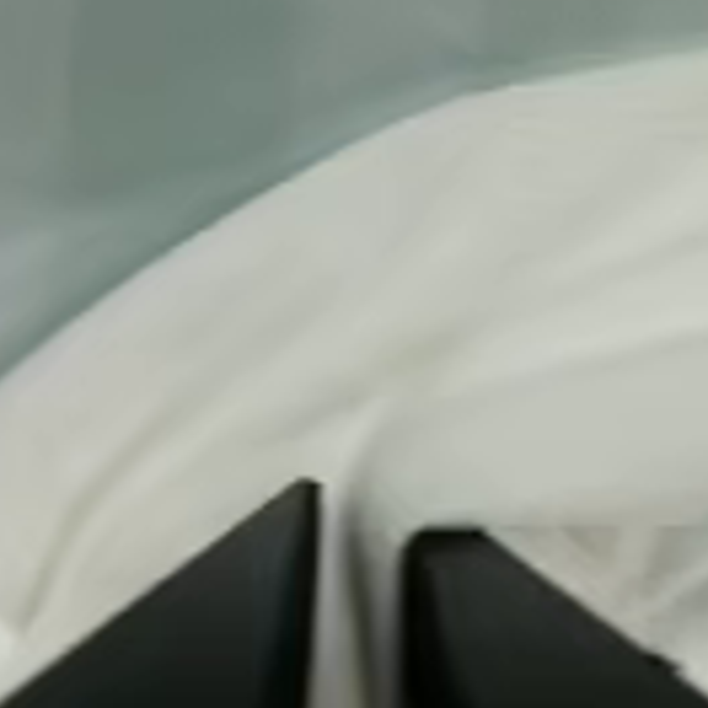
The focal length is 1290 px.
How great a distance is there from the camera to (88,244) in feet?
0.67

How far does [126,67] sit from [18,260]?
0.03 m

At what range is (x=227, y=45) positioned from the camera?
21.0 centimetres

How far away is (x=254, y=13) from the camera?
21.2 cm

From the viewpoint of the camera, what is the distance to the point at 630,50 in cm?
26.3

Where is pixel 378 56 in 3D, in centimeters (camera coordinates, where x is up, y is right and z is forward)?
(5.3, 0.4, 22.7)

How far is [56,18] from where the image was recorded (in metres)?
0.19

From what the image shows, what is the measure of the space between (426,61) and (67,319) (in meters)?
0.08

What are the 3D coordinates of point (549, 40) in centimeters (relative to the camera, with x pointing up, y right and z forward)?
(6.1, 3.8, 24.9)

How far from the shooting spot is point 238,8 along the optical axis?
0.689ft

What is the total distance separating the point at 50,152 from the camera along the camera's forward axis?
0.20 meters

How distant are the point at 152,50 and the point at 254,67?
19mm

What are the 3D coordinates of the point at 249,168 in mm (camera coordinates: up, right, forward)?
(31, -18, 217)

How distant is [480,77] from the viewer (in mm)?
241

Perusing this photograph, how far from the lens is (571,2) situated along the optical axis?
0.25m
